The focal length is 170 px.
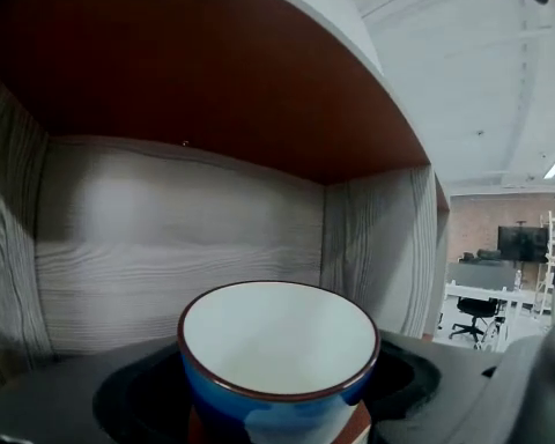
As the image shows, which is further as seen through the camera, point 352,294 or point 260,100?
point 352,294

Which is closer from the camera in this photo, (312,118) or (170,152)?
(312,118)

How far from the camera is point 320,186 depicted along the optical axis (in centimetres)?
22.4

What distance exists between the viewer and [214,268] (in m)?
0.158

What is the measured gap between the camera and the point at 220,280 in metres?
0.160

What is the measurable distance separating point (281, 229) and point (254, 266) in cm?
5.3

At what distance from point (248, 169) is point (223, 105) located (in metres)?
0.080

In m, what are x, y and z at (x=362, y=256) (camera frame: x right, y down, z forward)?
(0.091, 0.035, 0.172)

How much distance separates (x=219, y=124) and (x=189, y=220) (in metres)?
0.085

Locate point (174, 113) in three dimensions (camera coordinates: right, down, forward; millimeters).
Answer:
(-73, -79, 105)

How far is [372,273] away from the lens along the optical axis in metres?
0.159

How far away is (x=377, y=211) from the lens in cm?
16.4

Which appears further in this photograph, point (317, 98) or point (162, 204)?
point (162, 204)

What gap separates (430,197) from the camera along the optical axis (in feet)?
0.408

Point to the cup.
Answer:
[278,353]

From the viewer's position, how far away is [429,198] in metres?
0.125

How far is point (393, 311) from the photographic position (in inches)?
5.27

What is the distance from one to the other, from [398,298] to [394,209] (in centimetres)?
8.5
